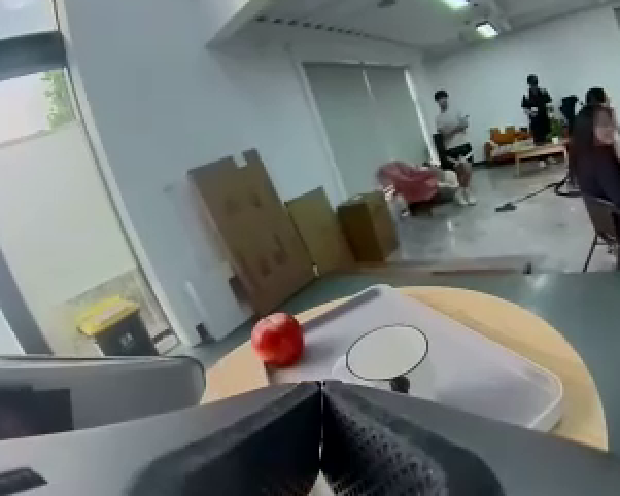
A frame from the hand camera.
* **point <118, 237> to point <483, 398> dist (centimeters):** 264
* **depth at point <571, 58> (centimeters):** 378
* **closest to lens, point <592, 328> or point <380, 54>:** point <592, 328>
